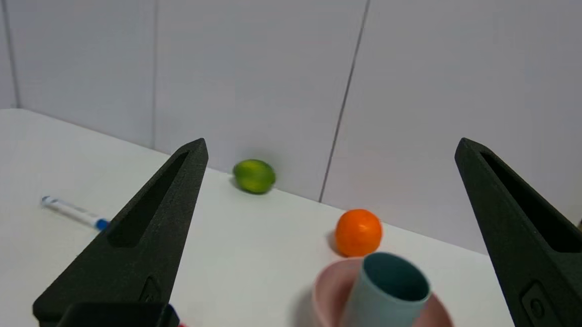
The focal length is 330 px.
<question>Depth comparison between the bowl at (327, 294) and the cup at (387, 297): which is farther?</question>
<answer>Of the bowl at (327, 294) and the cup at (387, 297), the one with the larger depth is the bowl.</answer>
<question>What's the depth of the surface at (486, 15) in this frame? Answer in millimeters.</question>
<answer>In this image, the depth of the surface at (486, 15) is roughly 487 millimeters.</answer>
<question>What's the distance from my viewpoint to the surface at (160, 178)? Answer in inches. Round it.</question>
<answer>The distance from the camera to the surface at (160, 178) is 4 inches.</answer>
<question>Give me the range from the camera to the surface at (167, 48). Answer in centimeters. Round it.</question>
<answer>The camera is separated from the surface at (167, 48) by 68 centimeters.</answer>
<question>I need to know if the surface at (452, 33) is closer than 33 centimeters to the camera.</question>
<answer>nope</answer>
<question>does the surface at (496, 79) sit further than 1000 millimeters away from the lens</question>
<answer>nope</answer>
